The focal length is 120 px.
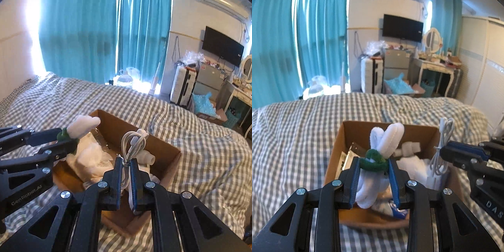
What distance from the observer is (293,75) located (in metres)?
1.431

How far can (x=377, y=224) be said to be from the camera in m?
0.109

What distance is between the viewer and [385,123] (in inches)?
9.49

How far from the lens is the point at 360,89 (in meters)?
2.135

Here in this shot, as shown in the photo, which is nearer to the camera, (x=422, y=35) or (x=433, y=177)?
(x=433, y=177)

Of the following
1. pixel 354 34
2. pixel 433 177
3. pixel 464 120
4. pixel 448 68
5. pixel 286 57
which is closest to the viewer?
pixel 433 177

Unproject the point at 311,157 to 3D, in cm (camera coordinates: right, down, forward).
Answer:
(-17.4, 8.1, 26.9)

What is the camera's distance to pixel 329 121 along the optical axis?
13.98 inches

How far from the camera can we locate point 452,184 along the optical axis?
166mm

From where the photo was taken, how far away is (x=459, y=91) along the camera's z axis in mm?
2010

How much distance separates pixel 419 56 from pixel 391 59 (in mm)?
544

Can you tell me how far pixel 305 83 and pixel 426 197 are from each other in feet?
7.865

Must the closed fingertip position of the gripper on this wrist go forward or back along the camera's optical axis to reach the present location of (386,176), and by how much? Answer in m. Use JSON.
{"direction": "back", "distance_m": 0.021}

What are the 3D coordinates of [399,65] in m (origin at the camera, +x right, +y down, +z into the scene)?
(0.331, -0.921, 1.633)

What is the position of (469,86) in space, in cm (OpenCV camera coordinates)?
(179.8, -77.8, 173.8)

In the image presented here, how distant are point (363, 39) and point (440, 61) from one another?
4.501 ft

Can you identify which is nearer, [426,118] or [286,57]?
[426,118]

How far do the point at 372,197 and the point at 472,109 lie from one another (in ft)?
1.433

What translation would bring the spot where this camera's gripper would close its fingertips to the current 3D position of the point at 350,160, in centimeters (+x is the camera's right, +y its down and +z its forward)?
(-4.3, 2.1, 7.2)

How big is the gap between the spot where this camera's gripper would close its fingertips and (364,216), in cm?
15.1

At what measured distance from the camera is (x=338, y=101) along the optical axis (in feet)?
1.391

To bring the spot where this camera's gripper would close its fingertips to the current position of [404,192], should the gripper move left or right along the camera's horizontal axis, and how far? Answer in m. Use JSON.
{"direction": "right", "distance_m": 0.024}

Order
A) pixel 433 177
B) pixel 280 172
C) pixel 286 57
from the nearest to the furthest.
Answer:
pixel 433 177, pixel 280 172, pixel 286 57

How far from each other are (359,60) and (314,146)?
190.8 cm

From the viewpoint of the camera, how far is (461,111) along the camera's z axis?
34.4cm

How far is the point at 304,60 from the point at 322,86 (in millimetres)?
835

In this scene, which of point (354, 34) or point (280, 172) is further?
point (354, 34)
